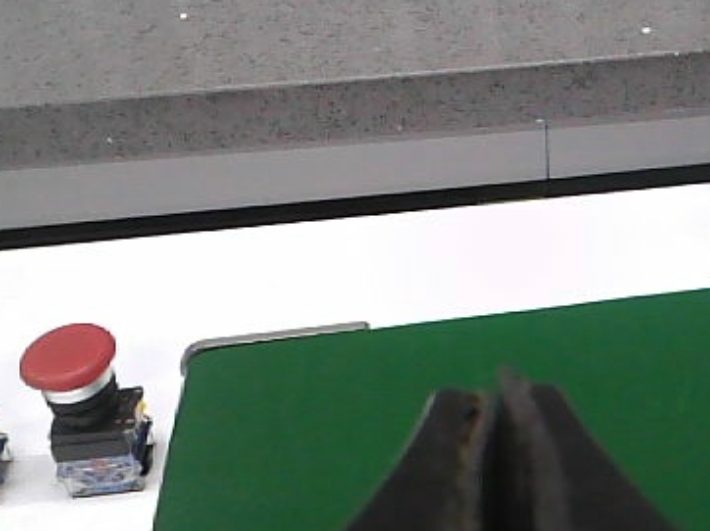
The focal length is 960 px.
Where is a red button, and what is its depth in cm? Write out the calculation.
Location: (71, 355)
Edge pixels: (22, 357), (112, 357)
Apparent span = 112 - 22 = 90 px
Physical span ≈ 3.7 cm
Depth = focal length * physical span / apparent span = 960 * 3.7 / 90 = 39.5 cm
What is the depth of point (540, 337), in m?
0.406
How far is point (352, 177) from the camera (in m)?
0.601
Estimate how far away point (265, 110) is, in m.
0.560
